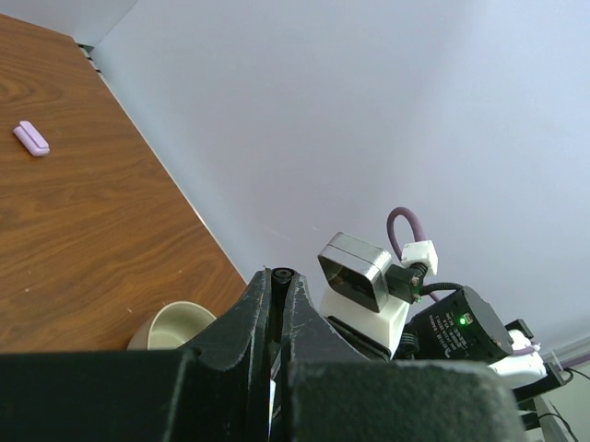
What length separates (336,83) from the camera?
26.06 inches

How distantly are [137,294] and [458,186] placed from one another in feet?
1.832

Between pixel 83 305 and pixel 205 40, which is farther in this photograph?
pixel 205 40

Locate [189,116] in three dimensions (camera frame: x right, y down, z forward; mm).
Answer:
(-232, -224, 746)

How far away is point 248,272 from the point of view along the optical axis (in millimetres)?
797

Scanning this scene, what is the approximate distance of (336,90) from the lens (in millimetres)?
665

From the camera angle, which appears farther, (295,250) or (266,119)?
(295,250)

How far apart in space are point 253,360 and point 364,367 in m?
0.038

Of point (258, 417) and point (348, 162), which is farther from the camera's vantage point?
point (348, 162)

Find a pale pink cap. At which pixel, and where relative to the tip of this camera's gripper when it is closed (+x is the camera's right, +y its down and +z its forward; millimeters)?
[31, 138], offset (-338, -134, 308)

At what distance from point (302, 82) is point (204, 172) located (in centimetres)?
27.8

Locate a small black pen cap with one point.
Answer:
[279,275]

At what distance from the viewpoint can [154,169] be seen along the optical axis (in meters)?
0.679

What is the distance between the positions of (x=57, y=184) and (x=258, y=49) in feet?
1.399

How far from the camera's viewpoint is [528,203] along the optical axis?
0.626 metres

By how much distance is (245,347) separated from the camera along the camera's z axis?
76 mm

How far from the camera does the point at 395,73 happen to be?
0.631 metres

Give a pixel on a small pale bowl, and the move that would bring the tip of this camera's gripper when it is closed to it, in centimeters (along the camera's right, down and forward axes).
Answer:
(175, 327), offset (-16.0, 11.4, 33.1)

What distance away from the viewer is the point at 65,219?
0.453 meters

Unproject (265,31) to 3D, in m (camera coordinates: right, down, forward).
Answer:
(-0.066, -0.361, 0.671)
